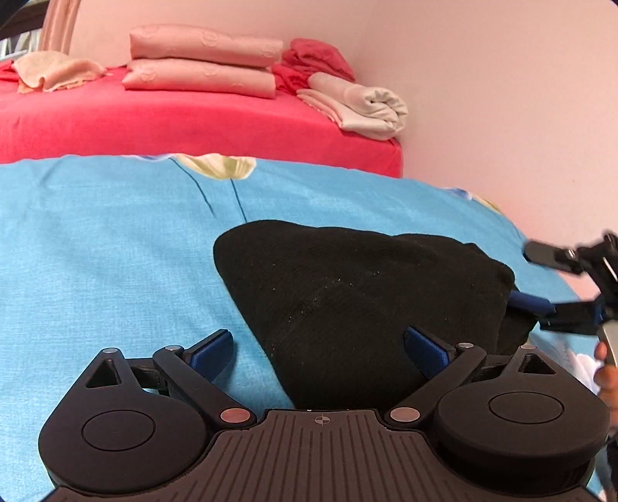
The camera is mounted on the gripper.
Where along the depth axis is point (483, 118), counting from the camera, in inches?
27.3 in, roughly.
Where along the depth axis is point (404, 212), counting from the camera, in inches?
14.0 in, roughly.
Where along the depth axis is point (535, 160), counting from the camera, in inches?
22.6 in, roughly.
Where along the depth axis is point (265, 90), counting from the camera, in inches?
30.0 in, roughly.
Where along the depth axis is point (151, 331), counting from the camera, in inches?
5.6 in, roughly.
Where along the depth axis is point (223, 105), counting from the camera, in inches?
24.5 in, roughly.
